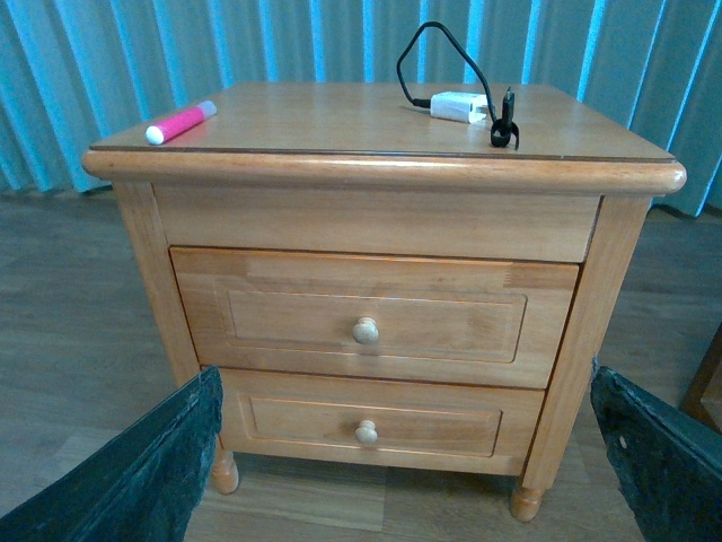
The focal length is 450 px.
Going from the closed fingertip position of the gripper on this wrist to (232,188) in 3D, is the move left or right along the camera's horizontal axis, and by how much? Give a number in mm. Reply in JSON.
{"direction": "left", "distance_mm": 117}

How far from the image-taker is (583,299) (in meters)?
0.40

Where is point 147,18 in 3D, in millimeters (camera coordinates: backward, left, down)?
(-1322, 638, -767)

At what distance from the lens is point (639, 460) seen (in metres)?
0.08

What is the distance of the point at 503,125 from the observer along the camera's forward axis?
35.6 centimetres

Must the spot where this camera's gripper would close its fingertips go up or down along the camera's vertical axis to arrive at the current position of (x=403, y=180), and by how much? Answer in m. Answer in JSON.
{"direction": "up", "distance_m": 0.098}

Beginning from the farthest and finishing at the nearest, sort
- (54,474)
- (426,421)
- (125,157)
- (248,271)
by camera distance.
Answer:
1. (54,474)
2. (426,421)
3. (248,271)
4. (125,157)

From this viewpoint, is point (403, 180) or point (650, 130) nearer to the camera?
point (403, 180)

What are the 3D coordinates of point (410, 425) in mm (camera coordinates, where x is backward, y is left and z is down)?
(-516, -55, 171)

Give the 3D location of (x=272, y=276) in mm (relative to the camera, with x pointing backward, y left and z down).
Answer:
(-422, 84, 0)

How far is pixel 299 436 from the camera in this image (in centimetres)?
55.1

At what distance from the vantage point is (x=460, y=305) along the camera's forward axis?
41.6 cm

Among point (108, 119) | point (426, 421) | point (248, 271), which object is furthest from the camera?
point (108, 119)

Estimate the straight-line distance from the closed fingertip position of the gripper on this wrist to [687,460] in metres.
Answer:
0.05

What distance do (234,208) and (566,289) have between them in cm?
30.2

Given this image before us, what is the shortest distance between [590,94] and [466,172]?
1196 millimetres

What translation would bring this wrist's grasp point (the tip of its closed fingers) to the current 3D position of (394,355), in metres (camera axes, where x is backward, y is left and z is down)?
(-0.359, -0.025, 0.058)

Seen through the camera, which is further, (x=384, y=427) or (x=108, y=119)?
(x=108, y=119)

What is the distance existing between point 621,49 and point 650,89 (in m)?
0.17

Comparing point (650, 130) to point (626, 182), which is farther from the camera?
point (650, 130)

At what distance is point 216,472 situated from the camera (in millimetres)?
626

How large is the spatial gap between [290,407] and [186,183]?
0.913ft

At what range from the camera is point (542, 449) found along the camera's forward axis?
0.52 metres

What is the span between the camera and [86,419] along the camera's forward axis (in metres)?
0.78

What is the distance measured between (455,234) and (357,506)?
17.76 inches

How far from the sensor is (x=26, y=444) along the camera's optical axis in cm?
73.7

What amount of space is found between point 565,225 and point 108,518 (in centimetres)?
37.5
